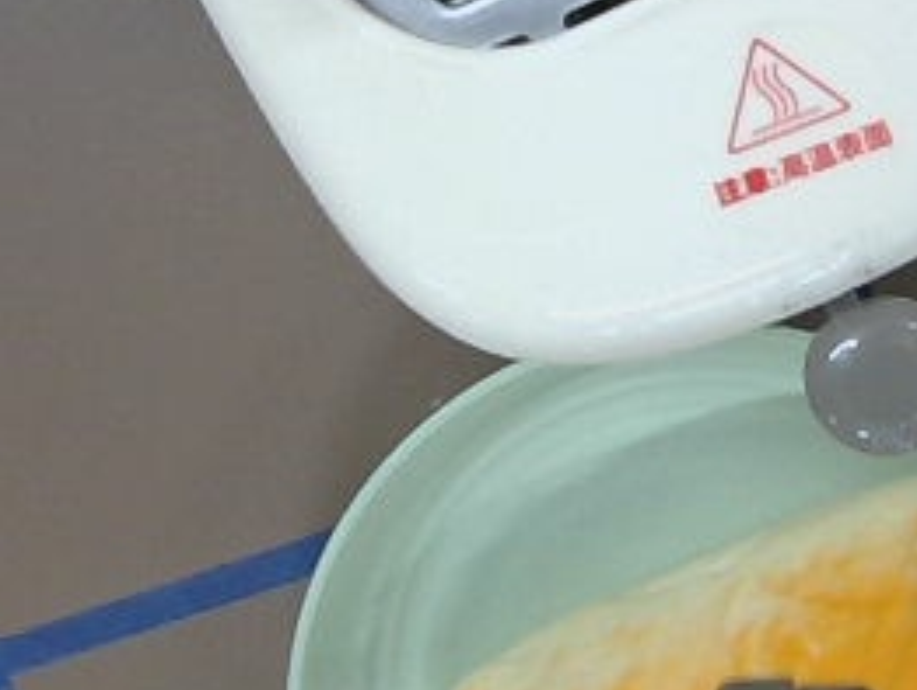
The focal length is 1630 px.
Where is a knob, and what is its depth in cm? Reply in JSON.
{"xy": [880, 376], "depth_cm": 24.1}
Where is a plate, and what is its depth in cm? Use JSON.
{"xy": [372, 625], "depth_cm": 38.9}
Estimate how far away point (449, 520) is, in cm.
38.5
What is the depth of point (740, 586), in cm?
35.8
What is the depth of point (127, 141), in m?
0.385
